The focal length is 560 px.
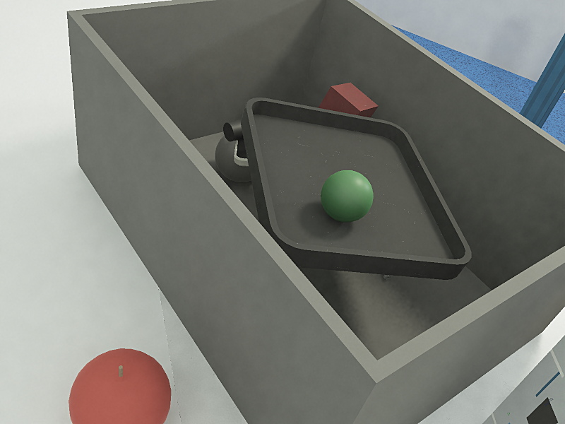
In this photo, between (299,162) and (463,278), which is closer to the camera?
(299,162)

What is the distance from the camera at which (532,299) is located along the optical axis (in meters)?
0.386

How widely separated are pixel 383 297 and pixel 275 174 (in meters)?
0.173

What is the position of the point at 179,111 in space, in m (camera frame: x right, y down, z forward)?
(-0.113, -0.110, 0.615)

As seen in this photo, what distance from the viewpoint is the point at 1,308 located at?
45.6 cm

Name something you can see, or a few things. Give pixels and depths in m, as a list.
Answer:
- ball (347, 196): 0.408 m
- tray (364, 150): 0.524 m

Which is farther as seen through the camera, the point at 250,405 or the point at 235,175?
the point at 235,175

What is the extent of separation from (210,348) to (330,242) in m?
0.127

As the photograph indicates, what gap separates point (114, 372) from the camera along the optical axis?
1.204ft

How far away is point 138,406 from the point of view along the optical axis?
36.0cm

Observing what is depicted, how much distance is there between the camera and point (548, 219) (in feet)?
1.624

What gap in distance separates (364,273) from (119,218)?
242 millimetres

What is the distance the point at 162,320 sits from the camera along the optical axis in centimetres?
47.6

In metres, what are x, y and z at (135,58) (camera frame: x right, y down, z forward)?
(-0.141, -0.147, 0.538)

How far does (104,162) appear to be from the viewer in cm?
51.9

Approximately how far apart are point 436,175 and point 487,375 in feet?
0.666

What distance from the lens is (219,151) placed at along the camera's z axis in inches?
23.07

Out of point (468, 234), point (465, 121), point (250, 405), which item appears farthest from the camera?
point (468, 234)
